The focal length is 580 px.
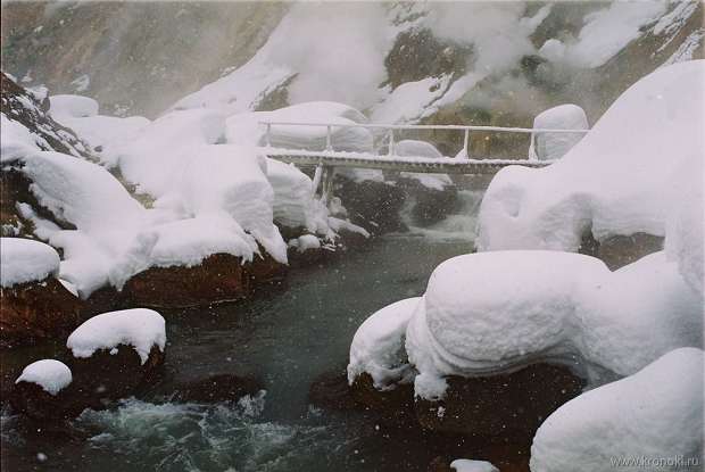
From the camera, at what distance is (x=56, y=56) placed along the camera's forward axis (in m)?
34.3

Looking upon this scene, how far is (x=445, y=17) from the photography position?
24.7m

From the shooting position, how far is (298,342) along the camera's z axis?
8.42 m

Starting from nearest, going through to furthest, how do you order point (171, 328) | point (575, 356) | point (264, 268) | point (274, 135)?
1. point (575, 356)
2. point (171, 328)
3. point (264, 268)
4. point (274, 135)

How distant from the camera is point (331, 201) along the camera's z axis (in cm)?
1573

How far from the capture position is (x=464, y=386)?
18.4ft

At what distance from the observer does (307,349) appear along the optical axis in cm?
819

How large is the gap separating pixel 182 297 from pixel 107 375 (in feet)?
9.41

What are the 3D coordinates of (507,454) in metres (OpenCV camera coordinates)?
(1.43, 2.02, 5.32)

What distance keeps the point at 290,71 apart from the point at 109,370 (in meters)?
23.0

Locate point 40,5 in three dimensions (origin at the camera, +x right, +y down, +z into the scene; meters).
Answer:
(-19.38, -14.33, 35.78)

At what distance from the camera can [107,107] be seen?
3180 cm

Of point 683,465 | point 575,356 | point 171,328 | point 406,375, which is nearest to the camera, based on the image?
point 683,465

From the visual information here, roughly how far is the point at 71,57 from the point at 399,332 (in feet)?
113

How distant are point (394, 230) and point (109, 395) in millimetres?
9794

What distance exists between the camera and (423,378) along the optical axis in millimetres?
5797

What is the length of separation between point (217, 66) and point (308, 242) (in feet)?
70.0

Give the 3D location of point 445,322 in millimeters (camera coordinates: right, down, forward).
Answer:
(870, 812, 5414)

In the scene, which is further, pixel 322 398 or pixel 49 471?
pixel 322 398

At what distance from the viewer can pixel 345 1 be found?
2834 cm

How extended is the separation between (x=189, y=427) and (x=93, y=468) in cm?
105

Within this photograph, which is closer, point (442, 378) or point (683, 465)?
point (683, 465)

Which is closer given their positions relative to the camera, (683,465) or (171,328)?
(683,465)
